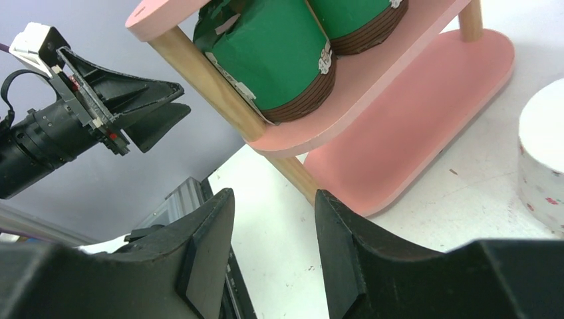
The white red-dotted paper towel roll near (541,119) is at a depth of 25 cm.
The lateral move that lines the hand up with the white red-dotted paper towel roll near (541,119) is 23 cm to the right.
The green-wrapped roll near (267,49) lies roughly 15 cm from the fingertips.
